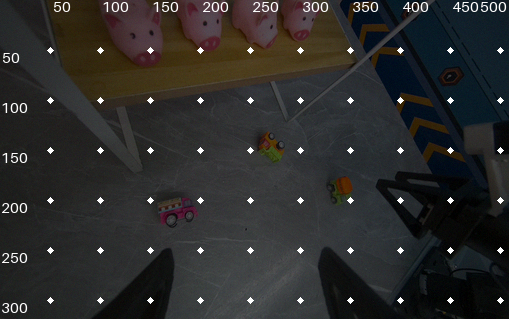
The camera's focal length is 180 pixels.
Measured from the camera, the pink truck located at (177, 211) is 24 cm away.
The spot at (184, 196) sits 27 cm from the camera.
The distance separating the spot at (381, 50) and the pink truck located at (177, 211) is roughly 74 cm.
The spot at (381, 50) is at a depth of 58 cm.
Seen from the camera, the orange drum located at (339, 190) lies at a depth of 34 cm.
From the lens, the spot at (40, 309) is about 19 cm away.
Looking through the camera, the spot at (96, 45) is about 12 cm away.
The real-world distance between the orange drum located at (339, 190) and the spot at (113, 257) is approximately 37 cm.
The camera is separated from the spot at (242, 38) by 17 cm.
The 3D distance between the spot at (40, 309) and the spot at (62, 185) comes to 12 cm.
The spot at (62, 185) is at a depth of 22 cm.
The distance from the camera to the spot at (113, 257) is 22 cm.
